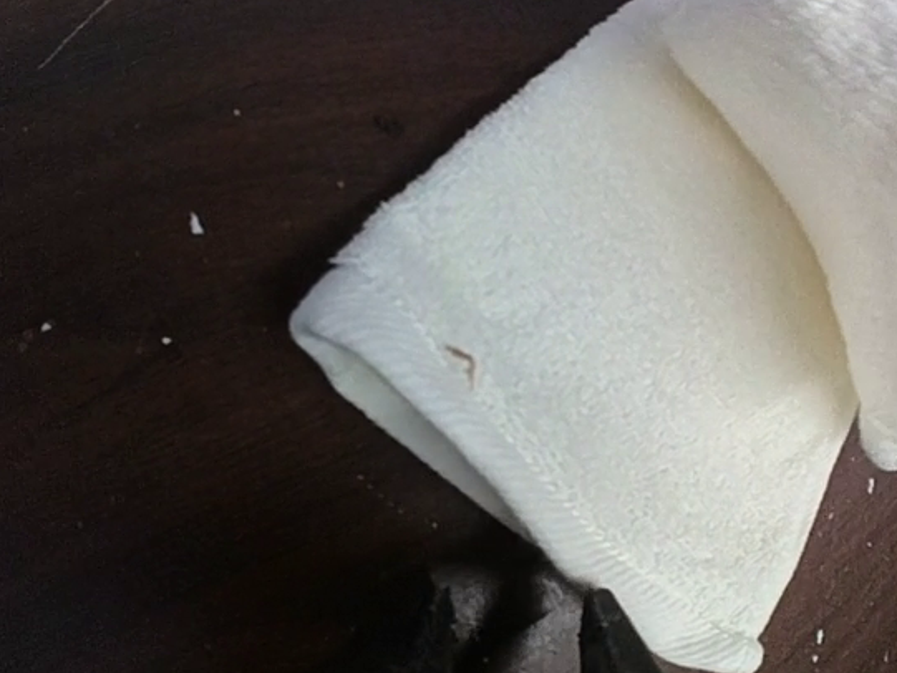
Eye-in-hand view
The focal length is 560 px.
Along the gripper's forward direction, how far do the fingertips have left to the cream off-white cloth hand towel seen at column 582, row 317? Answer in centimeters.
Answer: ~3.9 centimeters
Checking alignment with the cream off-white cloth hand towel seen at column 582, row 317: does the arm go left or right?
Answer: right
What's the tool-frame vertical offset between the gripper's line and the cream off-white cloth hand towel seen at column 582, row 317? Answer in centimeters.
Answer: 4.3 centimeters up
